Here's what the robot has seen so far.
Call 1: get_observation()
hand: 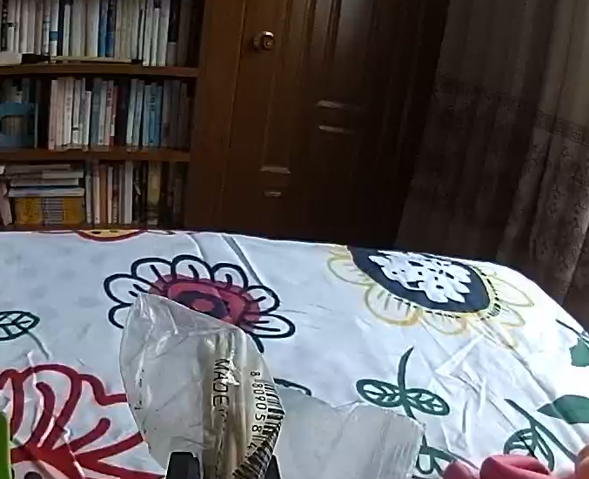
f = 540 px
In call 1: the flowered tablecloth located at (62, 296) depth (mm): 400
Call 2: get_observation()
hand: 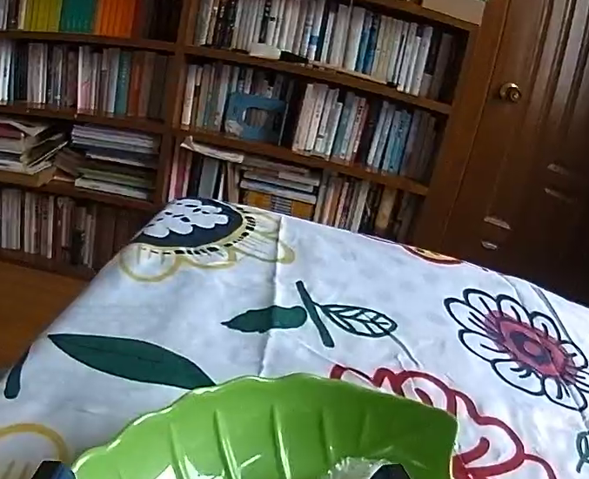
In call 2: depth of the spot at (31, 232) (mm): 1728
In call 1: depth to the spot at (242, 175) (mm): 1832
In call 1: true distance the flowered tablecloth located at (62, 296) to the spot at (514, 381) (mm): 382
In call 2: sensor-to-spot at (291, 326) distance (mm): 363
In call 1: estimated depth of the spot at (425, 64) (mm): 1835
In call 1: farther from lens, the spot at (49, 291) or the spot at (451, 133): spot at (451, 133)
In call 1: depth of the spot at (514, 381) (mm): 416
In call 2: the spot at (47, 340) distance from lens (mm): 289
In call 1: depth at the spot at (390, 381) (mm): 381
